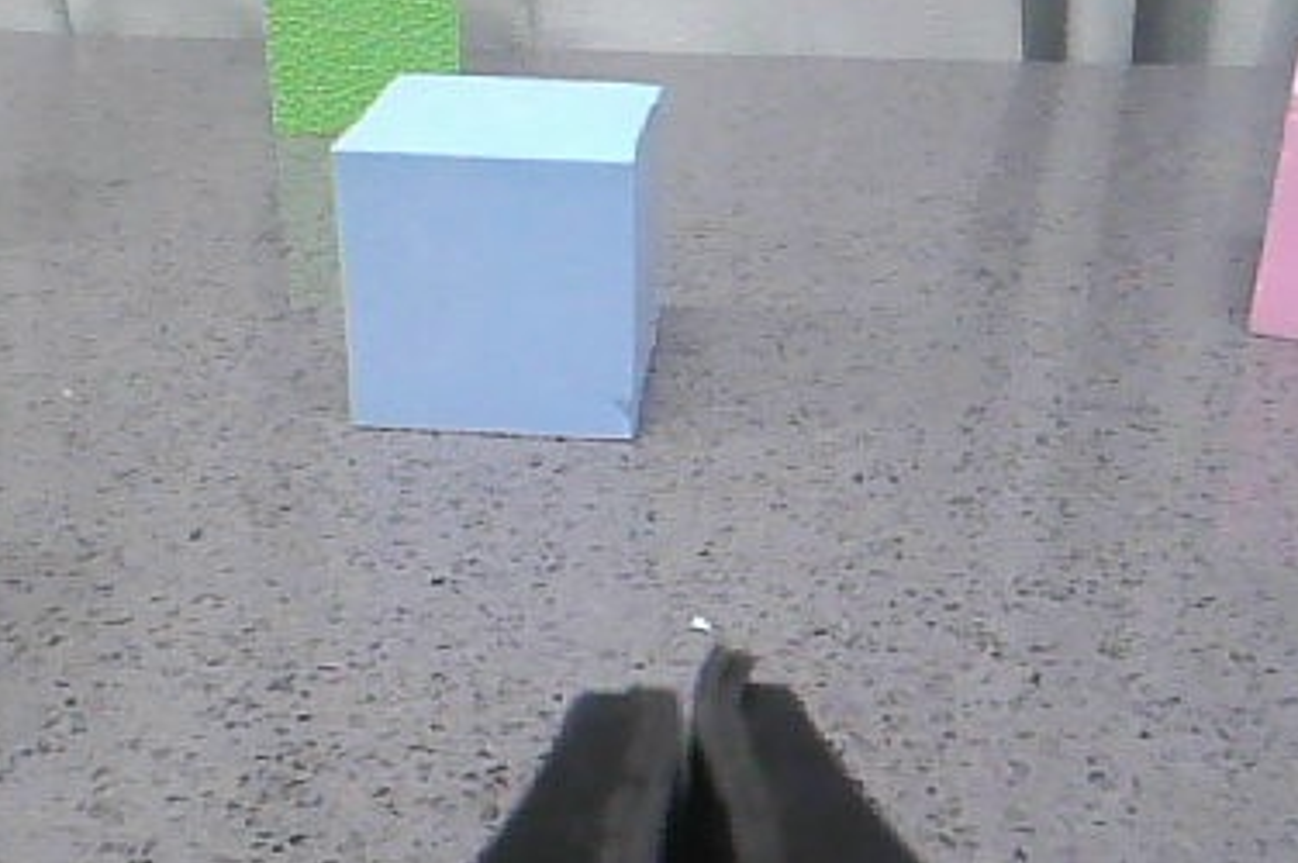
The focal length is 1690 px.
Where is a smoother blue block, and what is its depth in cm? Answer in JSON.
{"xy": [495, 198], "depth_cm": 33.2}
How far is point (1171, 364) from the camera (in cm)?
39.5
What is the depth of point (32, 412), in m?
0.36
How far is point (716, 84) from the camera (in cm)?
63.6
